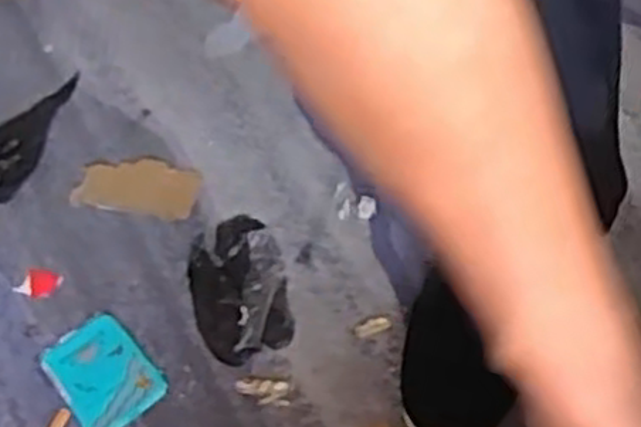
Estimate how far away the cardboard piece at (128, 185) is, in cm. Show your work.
Endpoints: (82, 175), (199, 195)
Physical size ≈ 11.5 cm
Apparent size = √((199 - 82)² + (195 - 175)²) = 119 px
Focal length ≈ 940 px
Depth = focal length × physical size / apparent size = 940 × 11.5 / 119 = 90.8 cm
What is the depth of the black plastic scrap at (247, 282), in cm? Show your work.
Endpoints: (221, 221), (254, 355)
Physical size ≈ 12.4 cm
Apparent size = √((254 - 221)² + (355 - 221)²) = 138 px
Depth = focal length × physical size / apparent size = 940 × 12.4 / 138 = 84.5 cm
